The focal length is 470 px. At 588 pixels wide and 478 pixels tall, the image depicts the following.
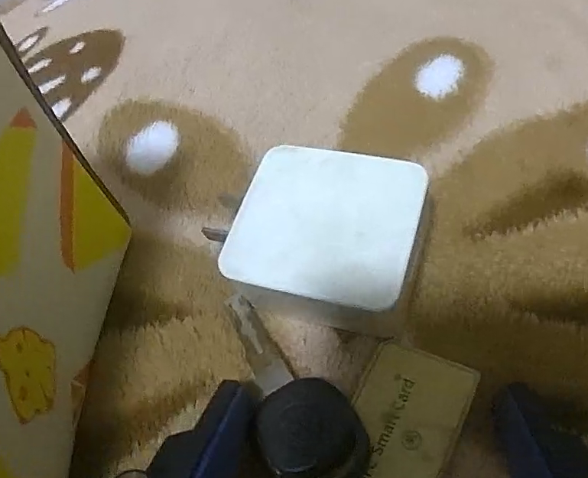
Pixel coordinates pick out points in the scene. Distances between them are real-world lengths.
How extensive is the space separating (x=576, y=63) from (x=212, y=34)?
0.178 metres

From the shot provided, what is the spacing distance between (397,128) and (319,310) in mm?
77

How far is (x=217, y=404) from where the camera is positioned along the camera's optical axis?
0.333 ft

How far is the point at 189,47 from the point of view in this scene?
225 millimetres

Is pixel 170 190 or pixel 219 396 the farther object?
pixel 170 190

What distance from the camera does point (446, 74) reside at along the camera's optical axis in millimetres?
176

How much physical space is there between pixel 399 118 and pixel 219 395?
0.114 meters

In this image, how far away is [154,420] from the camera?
0.407 feet

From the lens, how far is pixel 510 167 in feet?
0.471

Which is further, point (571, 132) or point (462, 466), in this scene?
point (571, 132)

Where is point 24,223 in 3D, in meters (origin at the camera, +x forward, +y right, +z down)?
(0.108, -0.070, -0.005)

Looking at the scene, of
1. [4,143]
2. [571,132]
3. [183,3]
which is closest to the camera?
[4,143]

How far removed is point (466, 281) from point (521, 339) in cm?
2.3

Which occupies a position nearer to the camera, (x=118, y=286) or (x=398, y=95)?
(x=118, y=286)

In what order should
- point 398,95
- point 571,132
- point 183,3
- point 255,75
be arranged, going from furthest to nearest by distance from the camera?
point 183,3
point 255,75
point 398,95
point 571,132

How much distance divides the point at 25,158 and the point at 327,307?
0.289 ft

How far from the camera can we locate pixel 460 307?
0.123m

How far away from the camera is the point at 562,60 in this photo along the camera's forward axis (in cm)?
17.2

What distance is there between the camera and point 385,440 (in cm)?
10.8

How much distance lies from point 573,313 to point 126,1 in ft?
1.075

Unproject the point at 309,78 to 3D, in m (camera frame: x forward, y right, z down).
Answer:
(0.189, 0.005, -0.067)

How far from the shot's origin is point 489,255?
0.422 ft

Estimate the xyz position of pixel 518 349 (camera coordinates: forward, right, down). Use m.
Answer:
(0.112, 0.059, 0.029)
